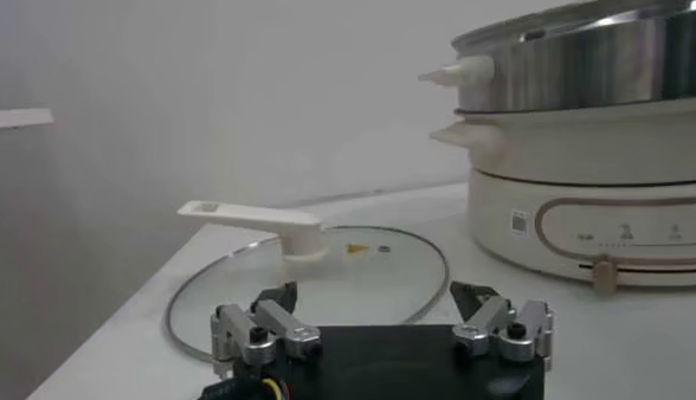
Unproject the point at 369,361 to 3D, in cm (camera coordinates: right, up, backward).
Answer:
(0.8, -6.1, -14.6)

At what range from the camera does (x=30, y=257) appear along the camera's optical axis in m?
0.74

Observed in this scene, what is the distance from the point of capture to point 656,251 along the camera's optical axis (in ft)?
0.89

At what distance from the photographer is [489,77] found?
0.33m

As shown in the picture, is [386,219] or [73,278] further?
[73,278]

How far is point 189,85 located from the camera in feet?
2.20

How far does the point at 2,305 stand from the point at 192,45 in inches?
24.64

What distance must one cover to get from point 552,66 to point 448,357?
0.23m

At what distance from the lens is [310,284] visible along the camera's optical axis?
1.289 ft

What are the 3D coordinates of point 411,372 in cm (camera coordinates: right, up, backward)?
(2.3, -6.2, -13.9)

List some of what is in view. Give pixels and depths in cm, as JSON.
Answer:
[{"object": "cream electric pot", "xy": [600, 220], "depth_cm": 28.5}]

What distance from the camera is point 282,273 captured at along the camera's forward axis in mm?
430

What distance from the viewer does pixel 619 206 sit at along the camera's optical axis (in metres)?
0.28

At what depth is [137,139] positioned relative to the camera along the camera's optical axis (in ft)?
2.26

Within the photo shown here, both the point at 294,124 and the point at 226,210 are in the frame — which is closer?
the point at 226,210

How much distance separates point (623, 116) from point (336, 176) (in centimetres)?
51.0

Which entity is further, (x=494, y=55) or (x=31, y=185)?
(x=31, y=185)

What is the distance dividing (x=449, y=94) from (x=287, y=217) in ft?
1.45
